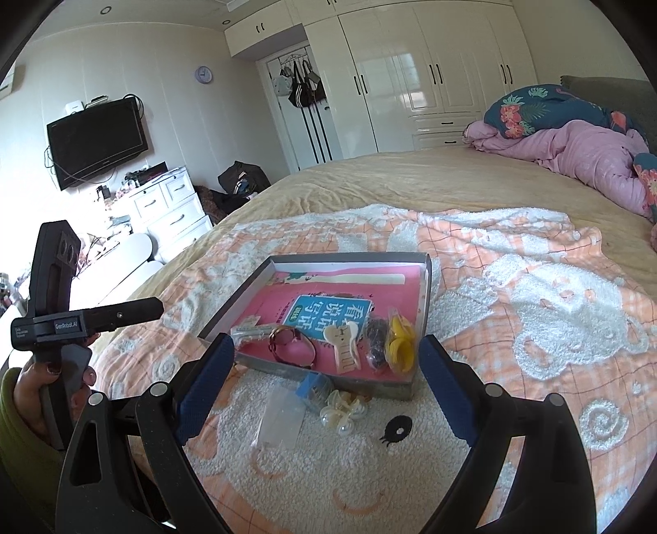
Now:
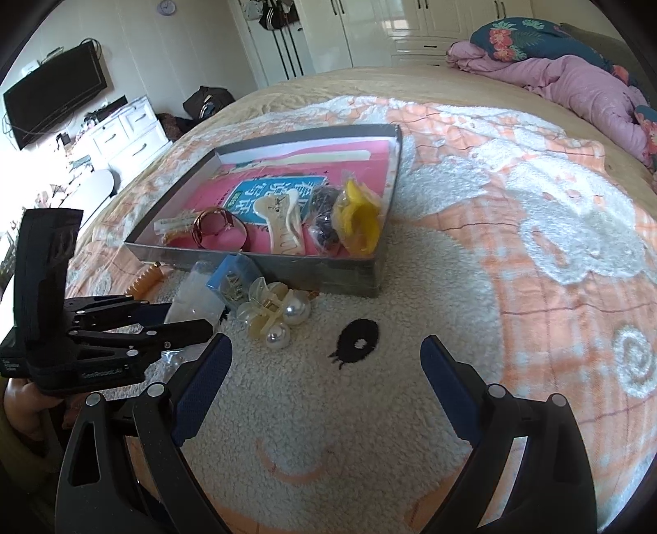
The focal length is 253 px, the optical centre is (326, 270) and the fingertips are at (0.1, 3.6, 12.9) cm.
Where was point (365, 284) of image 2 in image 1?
[404, 394]
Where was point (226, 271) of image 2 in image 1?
[311, 385]
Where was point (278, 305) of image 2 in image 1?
[348, 409]
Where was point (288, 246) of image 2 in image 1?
[348, 362]
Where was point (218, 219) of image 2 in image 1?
[288, 334]
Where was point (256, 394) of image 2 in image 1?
[331, 464]
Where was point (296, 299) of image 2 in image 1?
[360, 405]
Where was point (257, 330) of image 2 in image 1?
[334, 425]
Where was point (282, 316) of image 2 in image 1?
[350, 415]
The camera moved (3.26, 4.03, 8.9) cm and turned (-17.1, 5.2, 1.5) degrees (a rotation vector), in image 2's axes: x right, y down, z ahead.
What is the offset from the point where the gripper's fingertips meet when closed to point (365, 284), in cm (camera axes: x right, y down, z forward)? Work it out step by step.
Same point in image 1: (404, 394)
Lens distortion: too large to triangulate
Depth ≈ 15.9 cm
Right of the camera = (x − centre x) × depth ÷ focal length = (365 − 326) × 15.9 ÷ 253 = 2.5 cm
Down from the camera = (y − centre y) × depth ÷ focal length = (284 − 270) × 15.9 ÷ 253 = 0.9 cm
Offset = (right, down, depth) − fingertips = (2.5, 0.9, 15.9) − (0.1, 3.6, 12.9) = (2.4, -2.7, 3.0) cm
Between the fingers? no
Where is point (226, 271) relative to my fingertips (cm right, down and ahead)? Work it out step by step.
Same point in image 1: (311, 385)
Lens distortion: too large to triangulate
Depth ≈ 15.8 cm
Right of the camera ≈ -6.6 cm
Down from the camera ≈ 0.0 cm
Offset = (right, down, depth) − fingertips = (-6.6, 0.0, 15.8) − (0.1, 3.6, 12.9) = (-6.7, -3.6, 2.9) cm
Between the fingers? no
